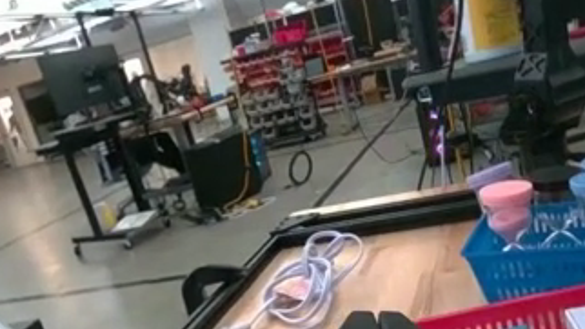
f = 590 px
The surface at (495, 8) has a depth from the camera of 1.1 m.
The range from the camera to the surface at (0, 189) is 5.7 m.
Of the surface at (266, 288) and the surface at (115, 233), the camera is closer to the surface at (266, 288).
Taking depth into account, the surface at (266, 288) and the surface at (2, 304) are 3.7 m apart.
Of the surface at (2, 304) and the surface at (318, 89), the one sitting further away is the surface at (318, 89).
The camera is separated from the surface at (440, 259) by 0.6 m.
